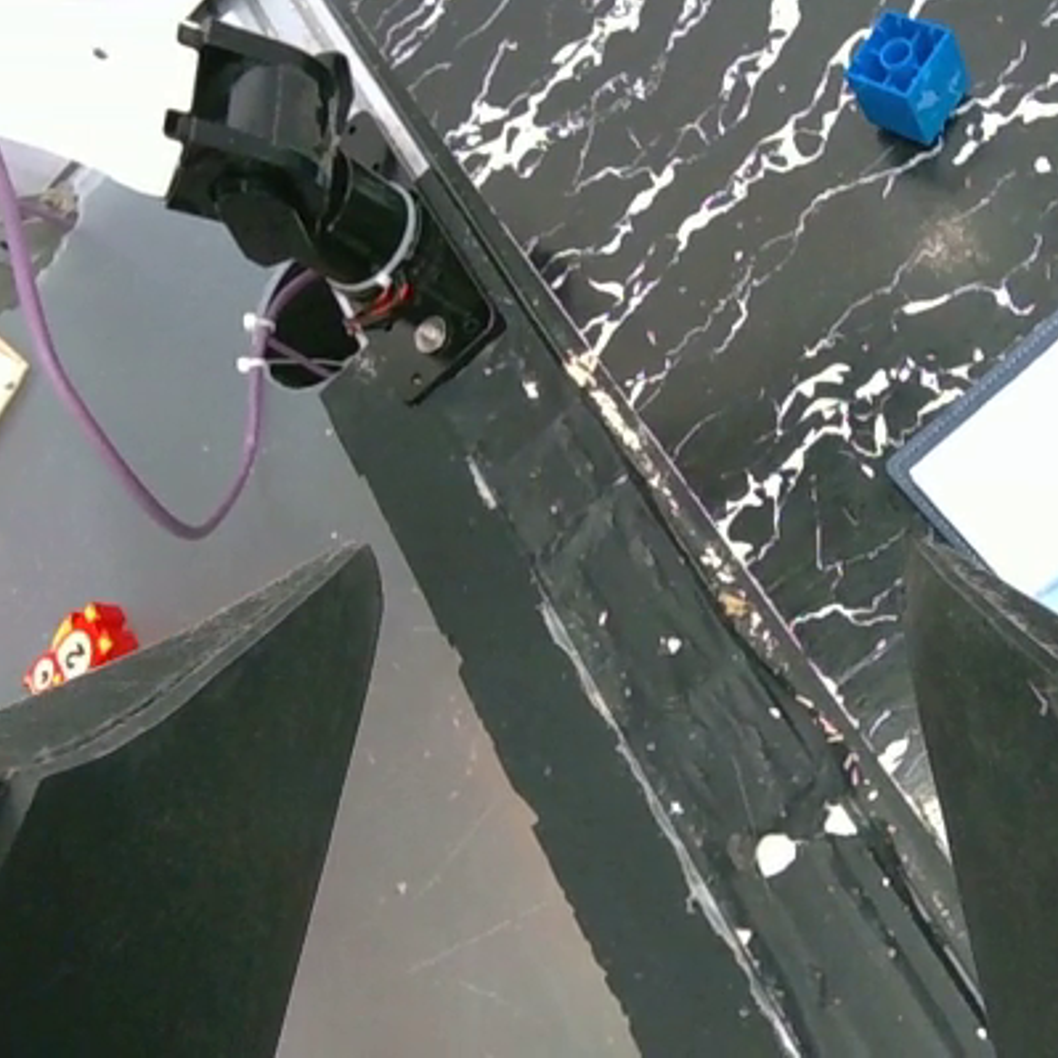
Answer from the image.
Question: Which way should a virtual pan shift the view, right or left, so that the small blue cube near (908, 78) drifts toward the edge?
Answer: left

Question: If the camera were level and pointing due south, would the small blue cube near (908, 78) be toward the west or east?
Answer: west

